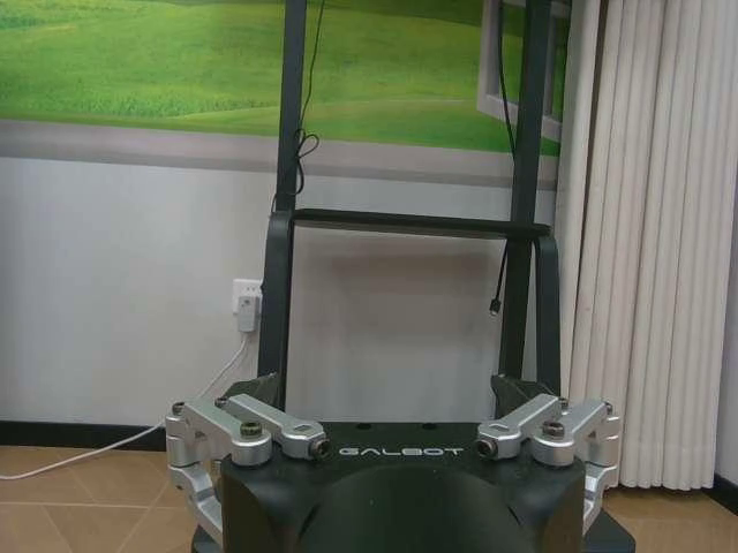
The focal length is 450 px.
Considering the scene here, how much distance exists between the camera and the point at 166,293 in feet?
3.529

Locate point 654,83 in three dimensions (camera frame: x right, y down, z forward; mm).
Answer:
(626, -424, 957)

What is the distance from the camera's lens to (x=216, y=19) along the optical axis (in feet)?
3.388

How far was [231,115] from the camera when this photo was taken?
1052 millimetres

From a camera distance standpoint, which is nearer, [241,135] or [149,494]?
[149,494]

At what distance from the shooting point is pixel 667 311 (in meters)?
0.983

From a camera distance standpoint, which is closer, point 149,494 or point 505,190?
point 149,494

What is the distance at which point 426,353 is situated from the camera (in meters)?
1.119

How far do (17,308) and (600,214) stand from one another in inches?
53.23

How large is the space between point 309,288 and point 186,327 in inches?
12.25

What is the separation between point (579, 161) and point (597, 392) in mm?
500

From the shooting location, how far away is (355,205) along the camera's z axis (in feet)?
3.516

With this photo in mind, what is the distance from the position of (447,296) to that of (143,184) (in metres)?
0.773

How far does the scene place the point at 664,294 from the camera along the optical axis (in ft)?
3.216

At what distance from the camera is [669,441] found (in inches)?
39.29

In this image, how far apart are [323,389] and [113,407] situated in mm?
510

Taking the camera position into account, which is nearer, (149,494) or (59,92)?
(149,494)

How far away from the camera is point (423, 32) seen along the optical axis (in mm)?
1057

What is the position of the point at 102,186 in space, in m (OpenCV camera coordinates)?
(-0.611, -0.222, 1.050)

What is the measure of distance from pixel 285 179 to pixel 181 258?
1.131 feet

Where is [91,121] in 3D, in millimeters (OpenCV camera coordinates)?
(-628, -369, 1037)
